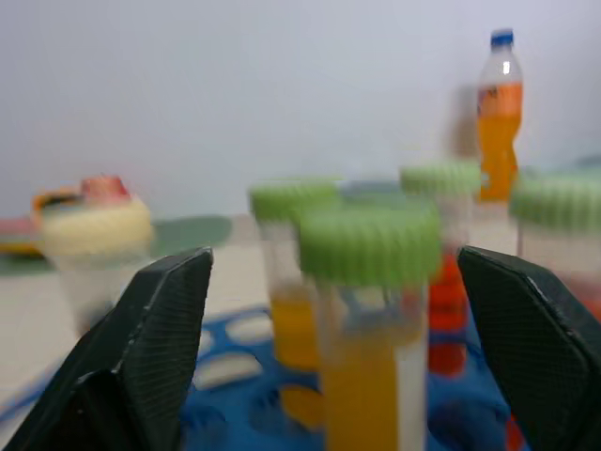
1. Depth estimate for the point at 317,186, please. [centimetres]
Roughly 13.9 centimetres from the viewpoint.
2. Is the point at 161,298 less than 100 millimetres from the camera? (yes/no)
Yes.
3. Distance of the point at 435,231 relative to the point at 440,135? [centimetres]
I get 60.9 centimetres.
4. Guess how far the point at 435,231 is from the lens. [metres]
Approximately 0.080 metres.
